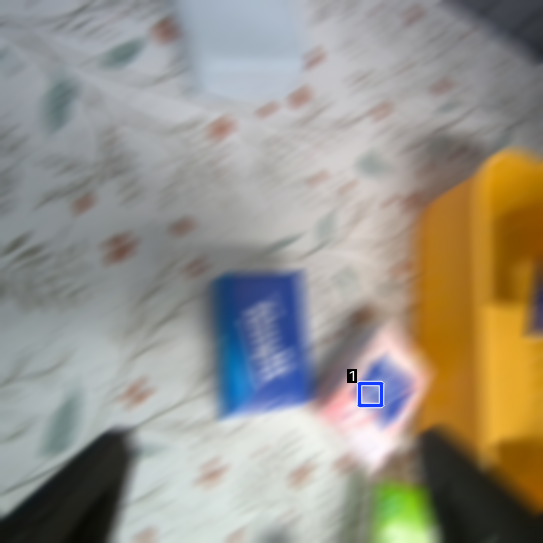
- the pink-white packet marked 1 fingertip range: 11 centimetres
